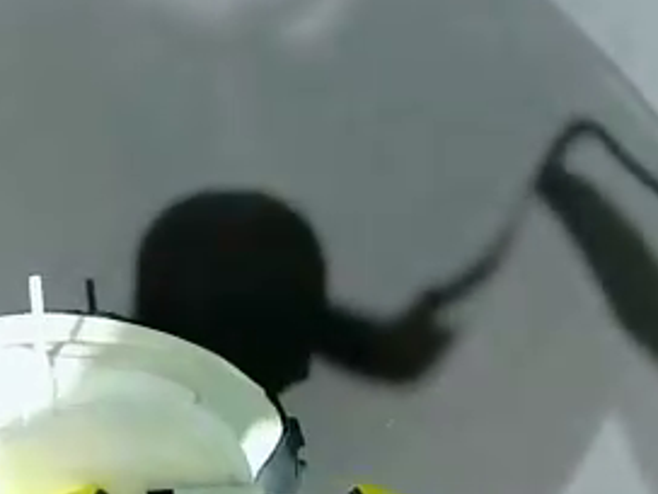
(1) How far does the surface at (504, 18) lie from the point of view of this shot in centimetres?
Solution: 20.8 cm.
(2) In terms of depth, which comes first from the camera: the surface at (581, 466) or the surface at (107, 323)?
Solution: The surface at (107, 323).
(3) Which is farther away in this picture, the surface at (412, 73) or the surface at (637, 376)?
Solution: The surface at (637, 376).
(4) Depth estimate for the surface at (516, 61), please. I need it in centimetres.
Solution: 21.0 cm.
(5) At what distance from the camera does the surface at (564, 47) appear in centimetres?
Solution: 21.7 cm.
